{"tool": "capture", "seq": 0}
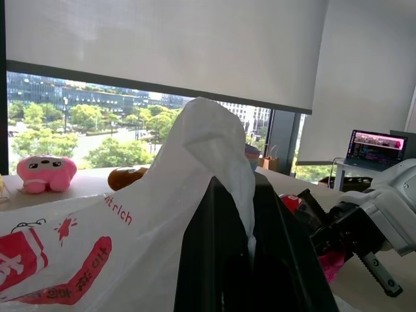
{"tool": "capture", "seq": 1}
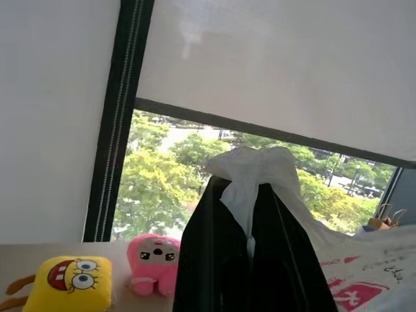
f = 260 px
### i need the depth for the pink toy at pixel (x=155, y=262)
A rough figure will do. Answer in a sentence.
The picture puts the pink toy at pixel (x=155, y=262) at a depth of 397 millimetres.

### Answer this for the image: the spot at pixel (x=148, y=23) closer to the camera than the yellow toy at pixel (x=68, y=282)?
No.

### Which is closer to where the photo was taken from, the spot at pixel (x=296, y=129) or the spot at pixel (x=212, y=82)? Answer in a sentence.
Of the spot at pixel (x=296, y=129) and the spot at pixel (x=212, y=82), the shallower in depth is the spot at pixel (x=212, y=82).

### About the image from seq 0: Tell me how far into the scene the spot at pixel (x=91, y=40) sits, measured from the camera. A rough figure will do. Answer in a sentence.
The distance from the camera to the spot at pixel (x=91, y=40) is 781 millimetres.

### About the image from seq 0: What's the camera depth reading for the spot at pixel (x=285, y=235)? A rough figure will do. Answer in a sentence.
Looking through the camera, the spot at pixel (x=285, y=235) is about 62 millimetres away.

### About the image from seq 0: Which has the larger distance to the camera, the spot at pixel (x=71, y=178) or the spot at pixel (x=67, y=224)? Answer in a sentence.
Between the spot at pixel (x=67, y=224) and the spot at pixel (x=71, y=178), the one that lies farther from the camera is the spot at pixel (x=71, y=178).

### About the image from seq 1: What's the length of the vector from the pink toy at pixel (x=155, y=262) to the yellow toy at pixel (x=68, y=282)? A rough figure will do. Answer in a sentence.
Measured in 3D, the distance from the pink toy at pixel (x=155, y=262) to the yellow toy at pixel (x=68, y=282) is 122 millimetres.

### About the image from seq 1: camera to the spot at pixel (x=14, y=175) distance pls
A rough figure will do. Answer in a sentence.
The distance from the camera to the spot at pixel (x=14, y=175) is 593 millimetres.

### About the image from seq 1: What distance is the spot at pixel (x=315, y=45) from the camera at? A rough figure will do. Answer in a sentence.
The spot at pixel (x=315, y=45) lies at roughly 771 millimetres from the camera.

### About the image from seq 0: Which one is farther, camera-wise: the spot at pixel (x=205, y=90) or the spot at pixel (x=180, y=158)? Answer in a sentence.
Comparing the spot at pixel (x=205, y=90) with the spot at pixel (x=180, y=158), the object at greater depth is the spot at pixel (x=205, y=90).

